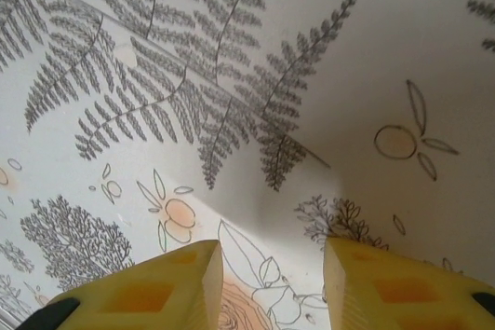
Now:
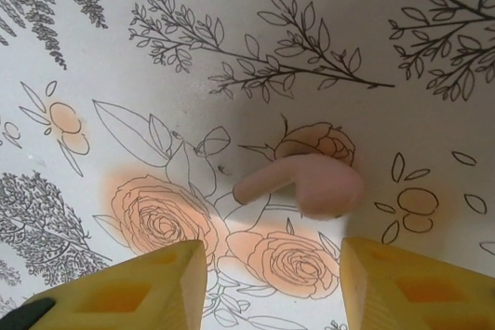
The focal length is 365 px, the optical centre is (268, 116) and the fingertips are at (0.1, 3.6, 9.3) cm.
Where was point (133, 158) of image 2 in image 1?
[229, 269]
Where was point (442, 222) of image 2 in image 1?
out of view
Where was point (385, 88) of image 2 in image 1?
out of view
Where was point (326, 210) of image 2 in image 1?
out of view
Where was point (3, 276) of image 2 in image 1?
[13, 260]
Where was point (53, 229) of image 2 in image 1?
[100, 263]
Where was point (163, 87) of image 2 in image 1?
[301, 251]
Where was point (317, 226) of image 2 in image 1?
out of view
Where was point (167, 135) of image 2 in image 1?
[275, 275]
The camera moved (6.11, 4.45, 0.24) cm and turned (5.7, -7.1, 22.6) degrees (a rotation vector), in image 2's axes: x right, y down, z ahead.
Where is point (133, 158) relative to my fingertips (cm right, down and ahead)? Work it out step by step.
Match in image 1: (229, 269)
Lens distortion: small
With the camera's turn undone = (229, 269) rotated by (-5.7, 7.1, -22.6) degrees = (345, 308)
Disparity in x = 345 - 133 = 212 px
Pixels from centre = 345 - 268 = 77 px
Depth = (focal length * move right - pixels from centre * move ahead) / disparity = (365 * 6.11 - 77 * 0.24) / 212 = (2230.15 - 18.48) / 212 = 2211.67 / 212 = 10.4 cm
Right of the camera = (x - centre x) * depth / focal length = (133 - 268) * 10.4 / 365 = -3.8 cm
Down from the camera = (y - centre y) * depth / focal length = (158 - 116) * 10.4 / 365 = 1.2 cm
Offset = (right, down, depth) - fingertips = (-3.8, 1.2, 10.4) - (0.1, 3.6, 9.3) = (-3.9, -2.4, 1.1) cm
Between the fingers? no
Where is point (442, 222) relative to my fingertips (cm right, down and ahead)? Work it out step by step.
Match in image 1: out of view, so can't triangulate
Depth: about 8.4 cm
Right of the camera = (x - centre x) * depth / focal length = (442 - 268) * 8.4 / 365 = 4.0 cm
Down from the camera = (y - centre y) * depth / focal length = (222 - 116) * 8.4 / 365 = 2.4 cm
Offset = (right, down, depth) - fingertips = (4.0, 2.4, 8.4) - (0.1, 3.6, 9.3) = (3.9, -1.2, -0.9) cm
Between the fingers? maybe
